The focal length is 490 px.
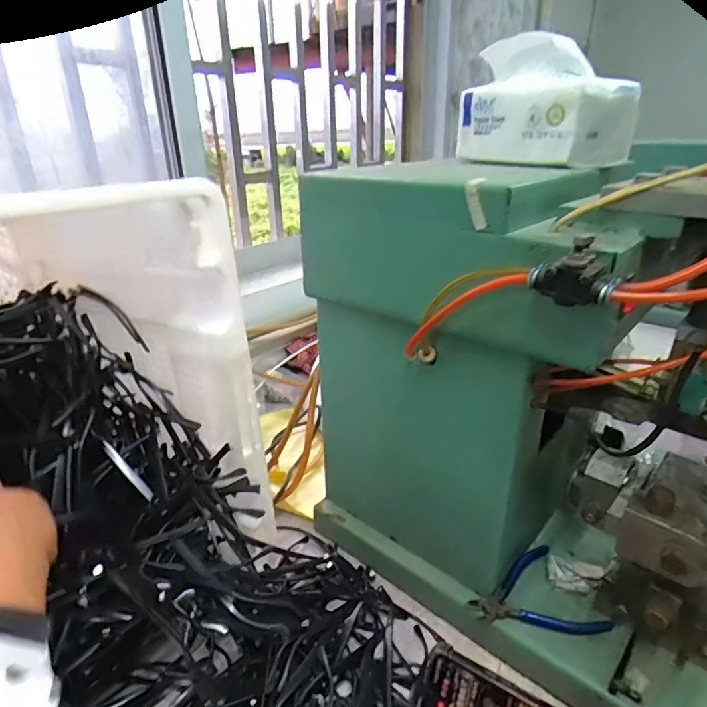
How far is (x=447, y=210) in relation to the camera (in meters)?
0.364

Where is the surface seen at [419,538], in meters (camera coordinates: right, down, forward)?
(0.071, 0.197, 0.527)

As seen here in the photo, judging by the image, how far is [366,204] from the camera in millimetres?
420

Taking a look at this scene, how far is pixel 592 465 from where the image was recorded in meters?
0.449

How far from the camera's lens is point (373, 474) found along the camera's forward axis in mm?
543

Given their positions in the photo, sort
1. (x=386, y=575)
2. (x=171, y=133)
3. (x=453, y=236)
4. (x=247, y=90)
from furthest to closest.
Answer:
(x=247, y=90)
(x=171, y=133)
(x=386, y=575)
(x=453, y=236)

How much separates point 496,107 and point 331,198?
0.192 m

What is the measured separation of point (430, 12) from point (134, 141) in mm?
970

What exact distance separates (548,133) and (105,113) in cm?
81.5

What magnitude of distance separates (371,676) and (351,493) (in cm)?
18.4

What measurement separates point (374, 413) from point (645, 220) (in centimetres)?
29.7

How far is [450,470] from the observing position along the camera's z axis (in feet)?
1.579

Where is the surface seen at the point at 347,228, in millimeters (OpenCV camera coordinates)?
(-5, -112, 440)

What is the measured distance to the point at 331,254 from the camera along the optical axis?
1.506 ft

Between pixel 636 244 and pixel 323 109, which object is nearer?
pixel 636 244

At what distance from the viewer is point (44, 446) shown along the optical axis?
445mm

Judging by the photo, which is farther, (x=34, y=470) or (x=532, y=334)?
(x=34, y=470)

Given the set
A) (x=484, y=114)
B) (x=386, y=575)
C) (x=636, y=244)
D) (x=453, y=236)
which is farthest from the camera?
(x=386, y=575)

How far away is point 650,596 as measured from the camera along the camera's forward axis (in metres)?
0.425

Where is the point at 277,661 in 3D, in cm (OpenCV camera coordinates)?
(-6.7, 27.3, 43.8)

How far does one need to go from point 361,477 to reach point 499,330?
0.275 m

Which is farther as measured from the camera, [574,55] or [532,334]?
[574,55]

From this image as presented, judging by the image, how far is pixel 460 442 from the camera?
18.17 inches
